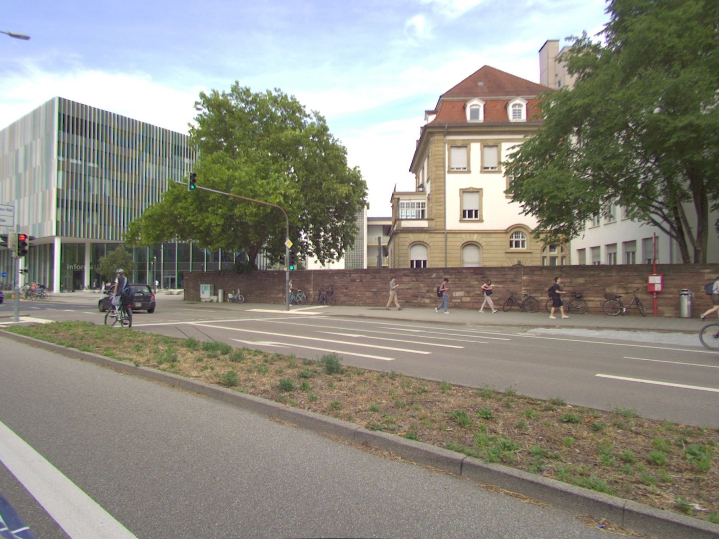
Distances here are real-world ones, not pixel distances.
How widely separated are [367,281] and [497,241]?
1775cm

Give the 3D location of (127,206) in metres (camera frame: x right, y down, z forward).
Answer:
(-38.05, -10.05, 71.86)

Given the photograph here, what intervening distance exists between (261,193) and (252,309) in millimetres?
7338

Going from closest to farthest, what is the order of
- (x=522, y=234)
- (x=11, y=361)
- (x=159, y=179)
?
(x=11, y=361) → (x=522, y=234) → (x=159, y=179)

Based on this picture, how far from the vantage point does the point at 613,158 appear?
1758cm

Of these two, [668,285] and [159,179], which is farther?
[159,179]

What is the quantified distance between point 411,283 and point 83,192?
61723 mm

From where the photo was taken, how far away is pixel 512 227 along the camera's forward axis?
3999 cm

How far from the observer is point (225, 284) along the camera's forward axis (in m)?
33.8

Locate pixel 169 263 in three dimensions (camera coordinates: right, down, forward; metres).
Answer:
(-32.33, -1.02, 74.66)

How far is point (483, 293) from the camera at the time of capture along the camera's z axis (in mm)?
22436

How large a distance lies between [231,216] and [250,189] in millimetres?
2891

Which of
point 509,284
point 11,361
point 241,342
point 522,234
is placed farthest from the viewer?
point 522,234

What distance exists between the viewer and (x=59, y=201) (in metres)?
63.4

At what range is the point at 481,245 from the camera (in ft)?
132

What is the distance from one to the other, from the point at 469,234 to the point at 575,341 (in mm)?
27497

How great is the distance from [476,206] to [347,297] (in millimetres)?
18406

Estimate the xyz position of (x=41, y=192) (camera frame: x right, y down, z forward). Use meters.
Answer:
(-48.30, -11.27, 65.83)

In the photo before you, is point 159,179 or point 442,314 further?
point 159,179

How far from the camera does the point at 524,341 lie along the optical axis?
13.0m

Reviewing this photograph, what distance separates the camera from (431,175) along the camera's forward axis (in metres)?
40.9

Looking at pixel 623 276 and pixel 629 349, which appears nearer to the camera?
pixel 629 349

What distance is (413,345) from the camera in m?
11.2
